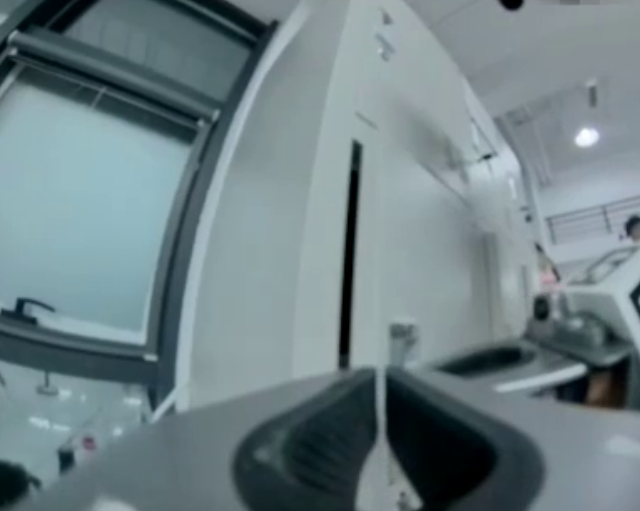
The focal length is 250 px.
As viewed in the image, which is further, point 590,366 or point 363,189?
point 363,189

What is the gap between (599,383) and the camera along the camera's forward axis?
7.9cm

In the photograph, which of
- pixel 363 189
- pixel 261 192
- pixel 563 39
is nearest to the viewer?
pixel 363 189

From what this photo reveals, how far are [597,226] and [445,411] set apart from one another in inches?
287.44

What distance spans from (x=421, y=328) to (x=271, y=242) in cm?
14.6

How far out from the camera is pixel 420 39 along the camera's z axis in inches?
13.93

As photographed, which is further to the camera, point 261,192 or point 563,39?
point 563,39

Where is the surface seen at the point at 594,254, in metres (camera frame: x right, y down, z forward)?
(6.180, 0.054, 3.654)

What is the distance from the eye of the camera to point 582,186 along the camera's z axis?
3960 millimetres

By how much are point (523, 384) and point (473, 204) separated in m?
0.317

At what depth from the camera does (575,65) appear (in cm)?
74.2

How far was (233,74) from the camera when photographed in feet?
3.417

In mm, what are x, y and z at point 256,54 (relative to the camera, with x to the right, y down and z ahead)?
(-338, -918, 995)

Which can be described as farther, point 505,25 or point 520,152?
point 520,152

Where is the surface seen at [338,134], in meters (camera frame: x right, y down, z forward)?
(0.012, -0.095, 0.187)

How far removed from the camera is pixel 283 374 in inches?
5.67

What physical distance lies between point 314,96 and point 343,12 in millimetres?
162

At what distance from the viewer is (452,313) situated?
241 mm

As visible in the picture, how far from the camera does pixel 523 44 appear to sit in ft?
3.112

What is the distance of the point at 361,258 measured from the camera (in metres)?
0.178

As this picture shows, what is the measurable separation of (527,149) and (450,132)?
605.9 cm

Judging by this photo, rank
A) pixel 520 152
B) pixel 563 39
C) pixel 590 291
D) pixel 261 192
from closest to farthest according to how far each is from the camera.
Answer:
pixel 590 291, pixel 261 192, pixel 563 39, pixel 520 152

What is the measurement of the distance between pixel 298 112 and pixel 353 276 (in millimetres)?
172
